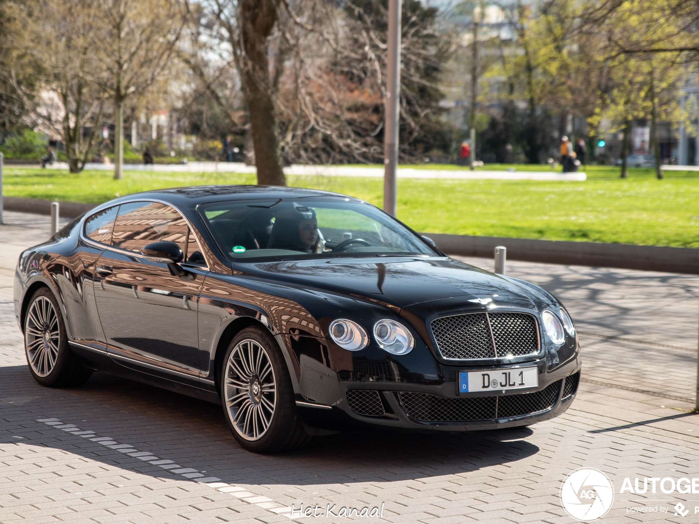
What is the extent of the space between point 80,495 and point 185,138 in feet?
133

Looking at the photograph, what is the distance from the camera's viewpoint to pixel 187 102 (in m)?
26.8

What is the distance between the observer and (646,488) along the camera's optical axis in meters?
4.94

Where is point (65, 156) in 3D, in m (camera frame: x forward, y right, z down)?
(51.67, -15.66, -5.81)

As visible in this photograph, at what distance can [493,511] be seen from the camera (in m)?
4.49

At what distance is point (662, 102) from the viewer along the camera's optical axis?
1819 inches

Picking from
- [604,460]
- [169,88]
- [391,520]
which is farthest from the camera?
[169,88]

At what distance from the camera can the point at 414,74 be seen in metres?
24.4

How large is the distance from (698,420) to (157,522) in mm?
3961

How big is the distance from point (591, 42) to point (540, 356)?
59.4 feet

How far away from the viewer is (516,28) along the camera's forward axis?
6697 cm

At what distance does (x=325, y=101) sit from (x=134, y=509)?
27.1 meters

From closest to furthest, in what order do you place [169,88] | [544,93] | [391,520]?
[391,520] → [169,88] → [544,93]

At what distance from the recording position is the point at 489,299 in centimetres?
527

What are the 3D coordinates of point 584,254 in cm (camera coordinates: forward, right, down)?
(1748, 435, -15)

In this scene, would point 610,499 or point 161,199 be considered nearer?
point 610,499

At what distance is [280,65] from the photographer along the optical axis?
84.5 ft

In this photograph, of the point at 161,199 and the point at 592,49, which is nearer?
the point at 161,199

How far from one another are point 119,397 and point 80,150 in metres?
42.7

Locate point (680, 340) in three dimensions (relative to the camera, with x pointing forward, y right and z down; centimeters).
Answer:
(974, 340, 80)

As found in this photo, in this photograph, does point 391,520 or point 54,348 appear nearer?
point 391,520

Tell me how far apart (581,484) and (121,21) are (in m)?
32.4

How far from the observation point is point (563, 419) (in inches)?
255
